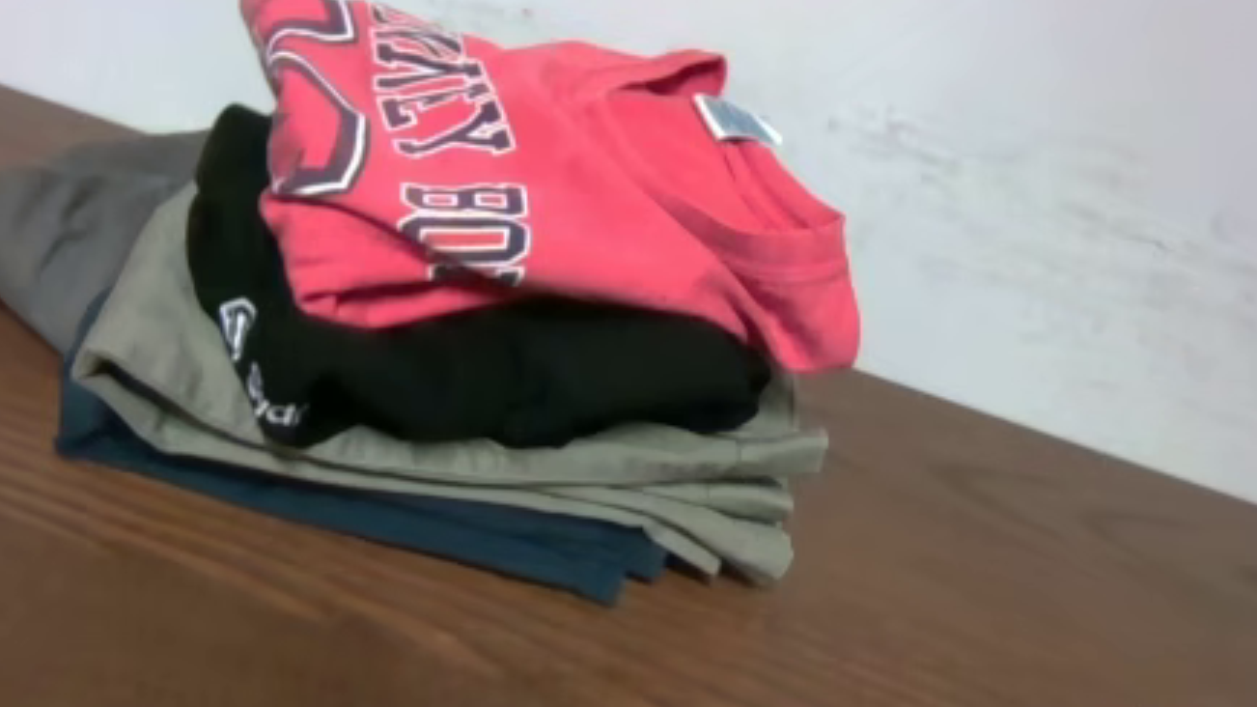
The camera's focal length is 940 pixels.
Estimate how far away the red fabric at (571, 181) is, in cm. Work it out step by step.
Real size ≈ 21.6 cm
Endpoints: (270, 151), (826, 207)
Size in pixels = √((826 − 270)² + (207 − 151)²) = 559 px
Depth = focal length × real size ÷ size in pixels = 940 × 21.6 ÷ 559 = 36.3 cm
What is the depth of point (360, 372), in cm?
31.9
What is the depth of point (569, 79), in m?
0.396
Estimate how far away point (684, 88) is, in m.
0.463
